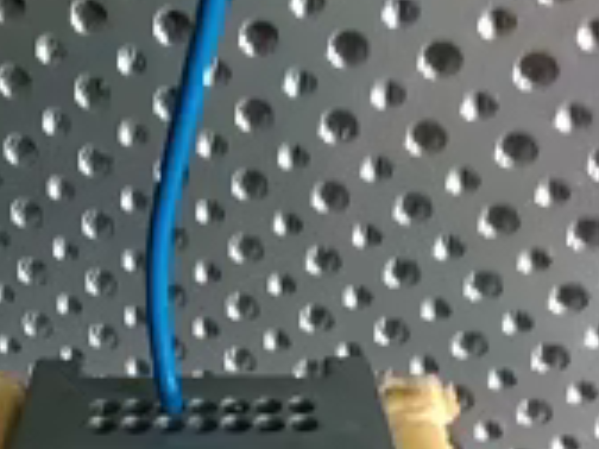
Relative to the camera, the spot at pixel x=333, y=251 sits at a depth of 278 mm.
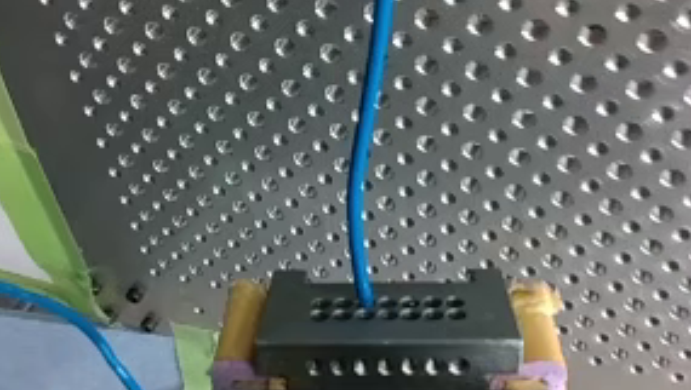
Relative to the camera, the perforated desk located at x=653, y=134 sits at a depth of 276 mm.
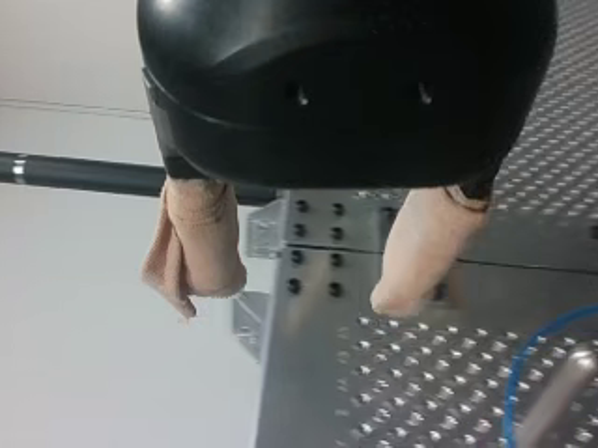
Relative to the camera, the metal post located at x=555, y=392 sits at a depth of 205 mm.
